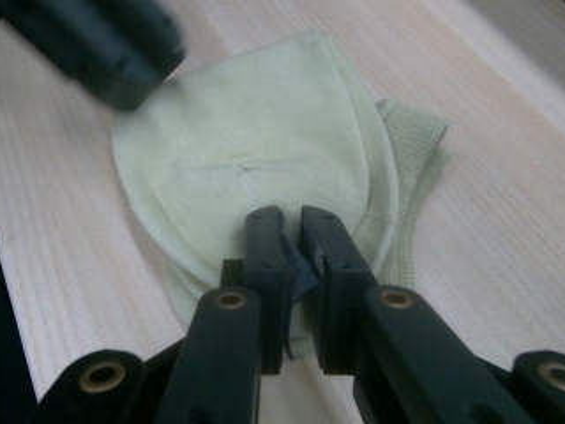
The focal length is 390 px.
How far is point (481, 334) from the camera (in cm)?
11.1
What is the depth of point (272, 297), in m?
0.070
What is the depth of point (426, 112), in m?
0.141
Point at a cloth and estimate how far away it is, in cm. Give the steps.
Location: (258, 133)
Endpoints: (141, 220), (391, 137)
Span in pixels = sqrt((391 - 141)^2 + (220 - 137)^2) = 263 px
Physical span ≈ 6.9 cm
Depth = focal length * physical span / span in pixels = 390 * 6.9 / 263 = 10.2 cm
